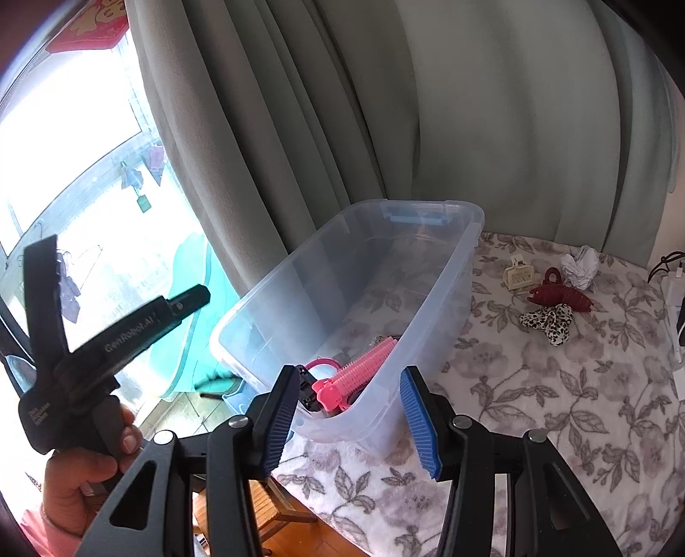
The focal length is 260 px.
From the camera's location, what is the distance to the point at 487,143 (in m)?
0.333

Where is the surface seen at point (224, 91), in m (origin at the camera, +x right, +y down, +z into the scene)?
(-0.154, -0.264, 0.224)

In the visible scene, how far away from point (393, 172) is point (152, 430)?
1701 millimetres

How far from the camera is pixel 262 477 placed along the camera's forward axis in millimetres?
62

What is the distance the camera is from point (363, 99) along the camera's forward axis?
384mm

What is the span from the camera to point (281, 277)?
1.061 feet

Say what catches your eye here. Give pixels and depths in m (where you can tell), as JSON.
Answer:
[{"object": "charger", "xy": [676, 278]}, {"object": "leopard-print scrunchie", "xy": [547, 321], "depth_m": 0.262}, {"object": "grey-green curtain", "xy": [428, 106], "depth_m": 0.333}, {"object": "floral tablecloth", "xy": [557, 407], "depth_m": 0.217}, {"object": "pink hair roller", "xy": [364, 364], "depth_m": 0.259}]

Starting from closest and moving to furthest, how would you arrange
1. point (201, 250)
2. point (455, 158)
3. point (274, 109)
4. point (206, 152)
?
point (206, 152)
point (274, 109)
point (455, 158)
point (201, 250)

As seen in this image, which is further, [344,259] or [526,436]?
[344,259]

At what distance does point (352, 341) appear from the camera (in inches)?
16.27

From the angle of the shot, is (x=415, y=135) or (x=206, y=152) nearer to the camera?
(x=206, y=152)

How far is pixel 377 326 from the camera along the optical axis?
1.369ft

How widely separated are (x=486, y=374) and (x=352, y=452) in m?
0.192

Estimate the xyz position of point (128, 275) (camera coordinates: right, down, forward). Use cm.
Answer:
(-107.4, -12.9, 96.2)

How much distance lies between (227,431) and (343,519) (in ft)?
0.819

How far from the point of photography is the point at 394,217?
364mm

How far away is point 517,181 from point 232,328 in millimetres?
498

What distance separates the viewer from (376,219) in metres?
0.383
